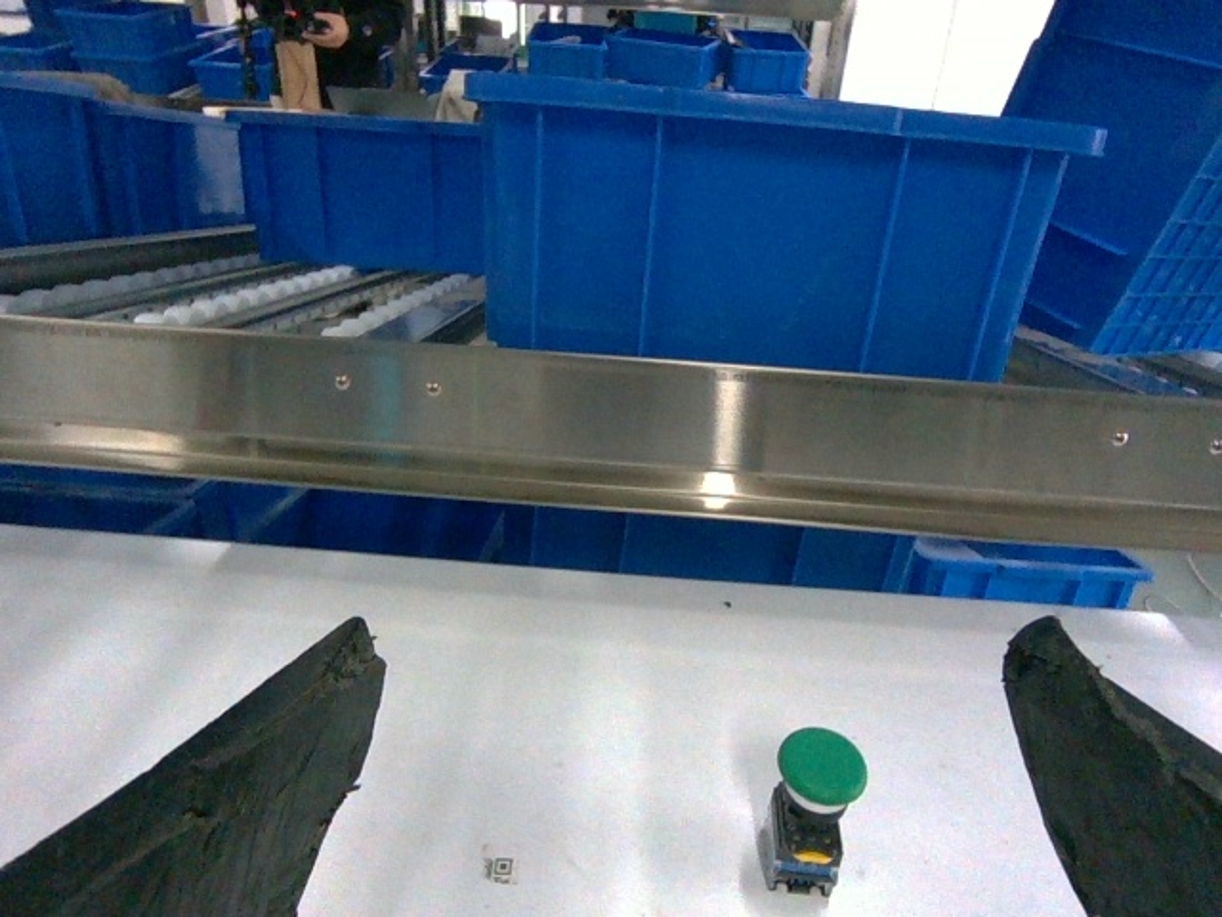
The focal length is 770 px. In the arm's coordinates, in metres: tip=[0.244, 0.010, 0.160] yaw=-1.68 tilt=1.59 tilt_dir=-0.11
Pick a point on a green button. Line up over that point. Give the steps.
Green button: at (816, 805)
Where the gripper would land: below the image
Error right in the image ≈ 0.077 m
Error up in the image ≈ 0.135 m
Image right, in the arm's axes = (cos(yaw), sin(yaw)) = (cos(-1.68), sin(-1.68)) = (-0.109, -0.994)
Image up, in the arm's axes = (-sin(yaw), cos(yaw)) = (0.994, -0.109)
Move = error right × image right + error up × image up = 0.077 × (-0.109, -0.994) + 0.135 × (0.994, -0.109) = (0.126, -0.091) m
Target = tip + move = (0.244, 0.010) + (0.126, -0.091) = (0.370, -0.081) m
Length of the move = √(0.126² + (-0.091)²) = 0.155 m
Lined up to begin with (within 0.02 m)? 0.155 ≥ 0.02, so no
